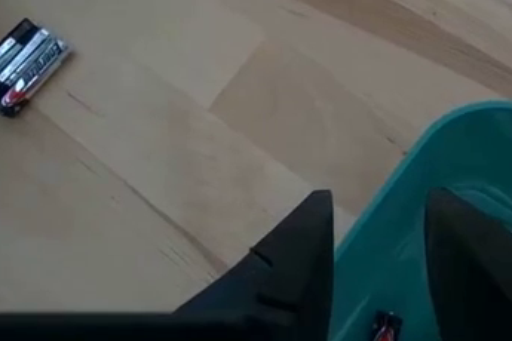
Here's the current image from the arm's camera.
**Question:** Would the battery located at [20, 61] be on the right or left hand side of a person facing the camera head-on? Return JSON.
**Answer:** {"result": "right"}

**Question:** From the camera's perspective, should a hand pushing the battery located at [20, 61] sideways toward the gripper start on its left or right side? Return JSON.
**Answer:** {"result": "left"}

